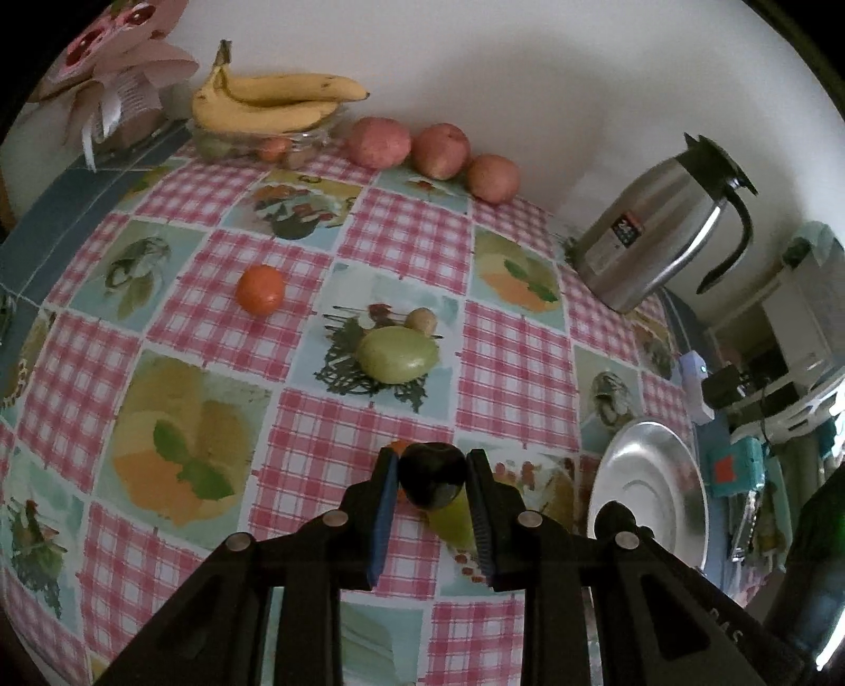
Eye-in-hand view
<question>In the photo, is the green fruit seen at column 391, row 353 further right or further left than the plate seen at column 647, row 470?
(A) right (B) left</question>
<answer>B</answer>
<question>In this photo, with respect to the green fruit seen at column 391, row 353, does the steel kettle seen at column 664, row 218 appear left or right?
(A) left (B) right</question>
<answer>B</answer>
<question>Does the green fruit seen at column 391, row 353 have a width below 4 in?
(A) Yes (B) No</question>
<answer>A</answer>
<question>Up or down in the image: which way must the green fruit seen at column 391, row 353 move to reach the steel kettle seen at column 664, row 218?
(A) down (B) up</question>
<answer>B</answer>
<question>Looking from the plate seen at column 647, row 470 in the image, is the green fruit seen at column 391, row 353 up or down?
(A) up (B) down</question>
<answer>A</answer>
